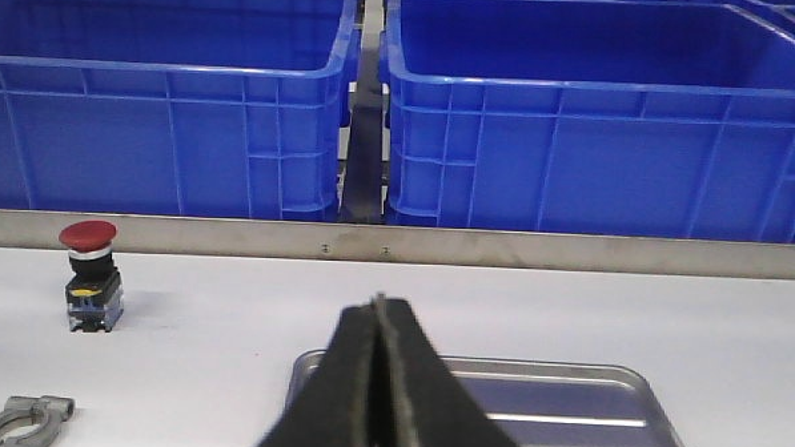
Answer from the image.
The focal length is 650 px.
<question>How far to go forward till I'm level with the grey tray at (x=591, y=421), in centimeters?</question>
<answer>Roughly 23.2 cm ahead of the tips.</answer>
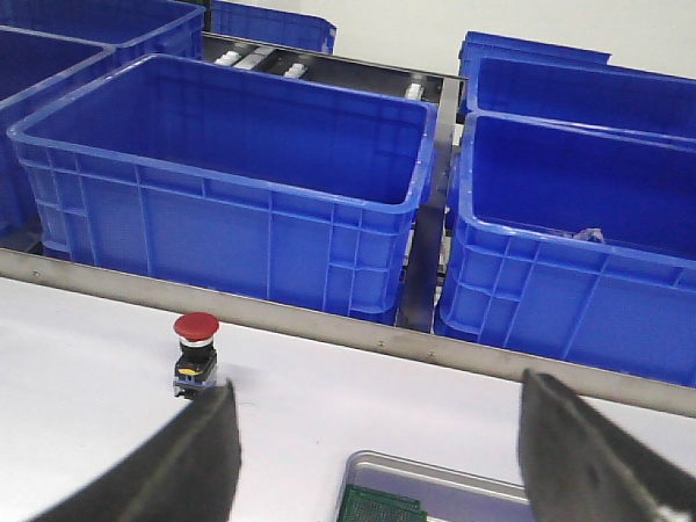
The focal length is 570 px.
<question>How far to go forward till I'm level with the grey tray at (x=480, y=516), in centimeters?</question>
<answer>Roughly 26.0 cm ahead of the tips.</answer>
